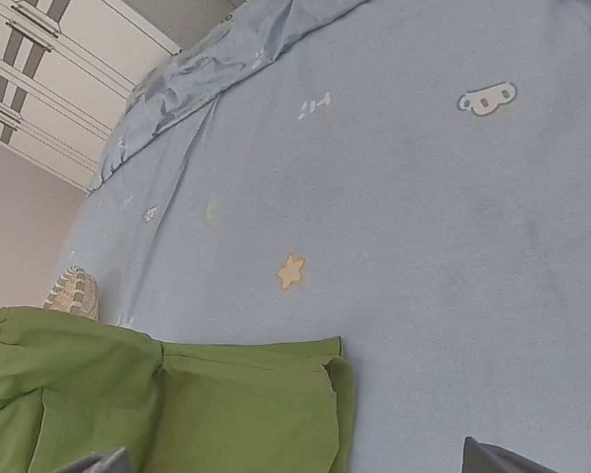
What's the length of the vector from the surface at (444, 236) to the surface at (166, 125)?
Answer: 845 millimeters.
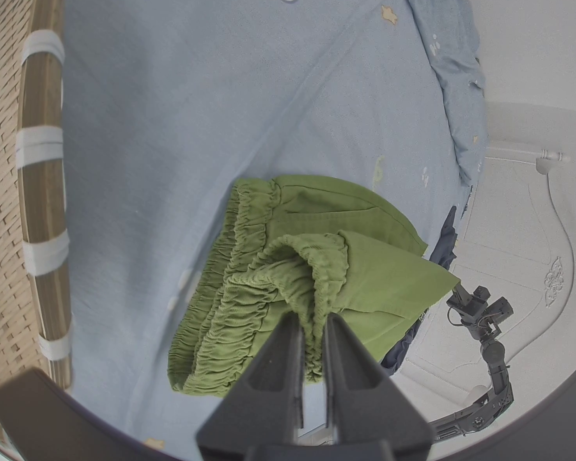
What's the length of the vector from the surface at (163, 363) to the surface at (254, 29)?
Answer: 268 millimeters.
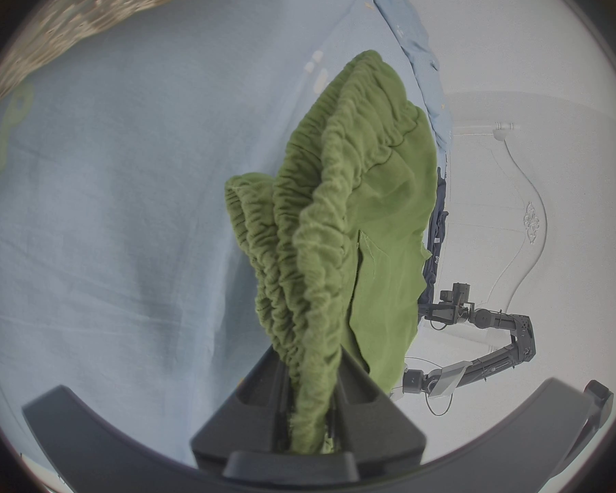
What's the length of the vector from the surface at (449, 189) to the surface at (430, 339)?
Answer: 915 millimeters.
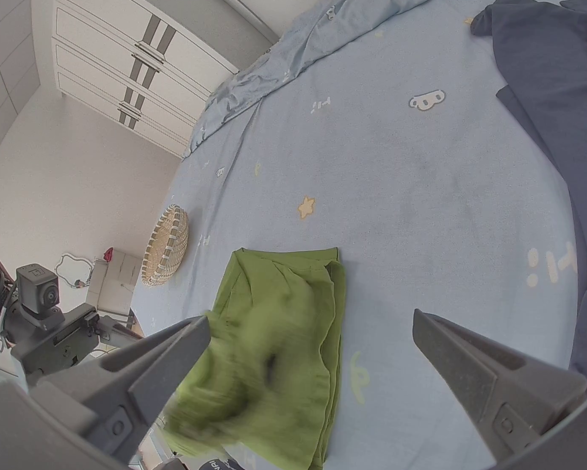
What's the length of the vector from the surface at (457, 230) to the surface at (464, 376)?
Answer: 169 millimeters.
